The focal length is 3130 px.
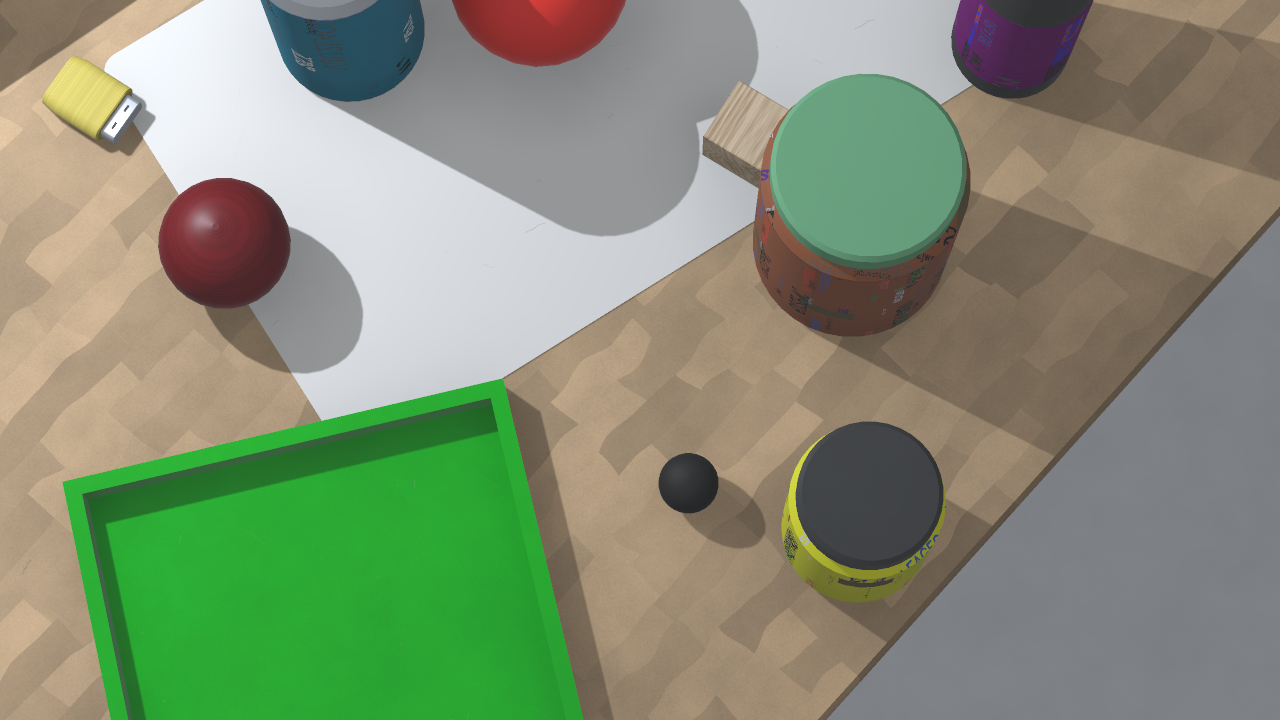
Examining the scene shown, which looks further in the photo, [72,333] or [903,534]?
[72,333]

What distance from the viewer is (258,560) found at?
53.08 inches

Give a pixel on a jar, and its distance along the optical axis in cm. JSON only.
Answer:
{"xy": [859, 204], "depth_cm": 125.2}

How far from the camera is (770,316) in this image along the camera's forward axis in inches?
54.09

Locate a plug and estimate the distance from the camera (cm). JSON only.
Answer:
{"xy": [92, 100], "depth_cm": 138.2}

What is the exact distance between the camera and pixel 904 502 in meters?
1.259

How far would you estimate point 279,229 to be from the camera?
134.0 cm

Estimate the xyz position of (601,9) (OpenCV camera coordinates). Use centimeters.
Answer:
(-1.7, -15.1, 134.7)

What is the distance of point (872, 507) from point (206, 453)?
29.3 centimetres

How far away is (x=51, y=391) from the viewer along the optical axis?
1.368 meters

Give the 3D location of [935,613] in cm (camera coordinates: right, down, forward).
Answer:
(21.5, 18.5, 227.8)

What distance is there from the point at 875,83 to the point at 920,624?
1064 millimetres

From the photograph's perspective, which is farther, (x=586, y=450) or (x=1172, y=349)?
(x=1172, y=349)

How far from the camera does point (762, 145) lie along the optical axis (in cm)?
135.9

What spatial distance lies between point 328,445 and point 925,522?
27.2cm

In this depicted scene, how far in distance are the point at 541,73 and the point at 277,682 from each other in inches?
11.59

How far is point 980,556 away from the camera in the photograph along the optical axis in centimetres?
228.7

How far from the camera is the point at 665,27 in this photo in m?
1.402

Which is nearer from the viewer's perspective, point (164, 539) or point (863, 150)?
point (863, 150)
